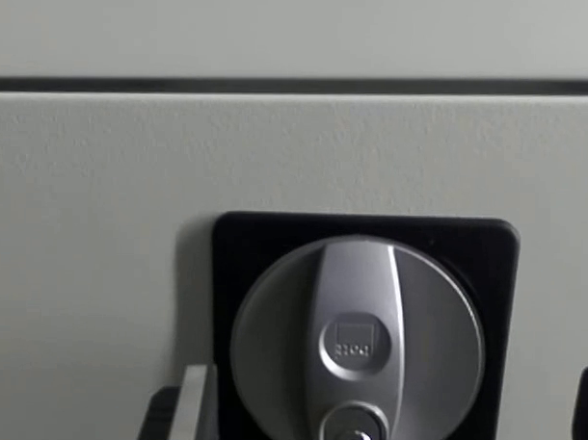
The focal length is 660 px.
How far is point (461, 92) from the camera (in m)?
0.211
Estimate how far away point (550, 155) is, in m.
0.195
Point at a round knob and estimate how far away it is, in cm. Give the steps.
Position in the image: (359, 348)
Edge pixels: (244, 297), (469, 409)
Size in pixels = √((469 - 244)² + (409 - 297)²) = 251 px
Actual size ≈ 7.8 cm
Depth = focal length · actual size / size in pixels = 660 · 7.8 / 251 = 20.5 cm
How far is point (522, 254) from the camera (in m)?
0.200
